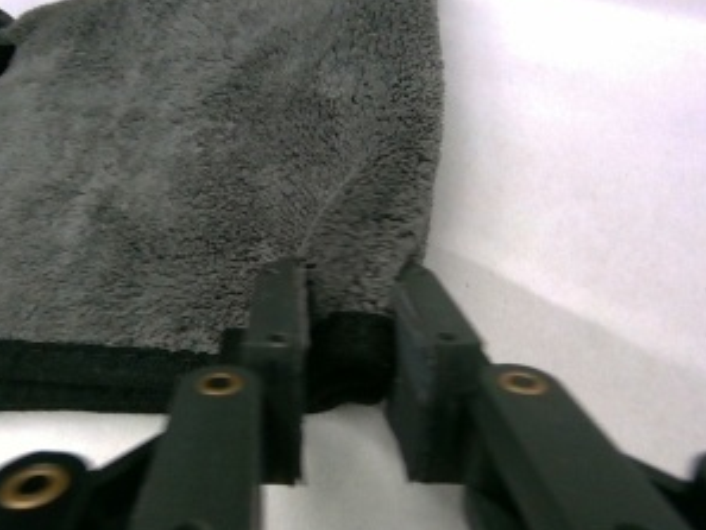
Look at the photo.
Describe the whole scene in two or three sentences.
A fluffy grey cloth with a black border lies on a plain white surface. Two dark gripper jaws reach in from the bottom of the view, with part of the cloth's edge between them.
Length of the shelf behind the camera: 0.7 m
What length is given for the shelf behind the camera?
The shelf behind the camera is given as 0.7 m long.
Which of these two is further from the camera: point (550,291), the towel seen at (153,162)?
the towel seen at (153,162)
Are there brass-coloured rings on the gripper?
Yes, there are brass-coloured rings on the gripper.
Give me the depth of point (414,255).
4 inches
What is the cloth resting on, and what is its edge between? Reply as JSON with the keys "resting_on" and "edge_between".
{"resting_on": "white surface", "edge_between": "gripper jaws"}
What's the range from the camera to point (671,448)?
4 inches
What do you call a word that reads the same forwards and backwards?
A palindrome
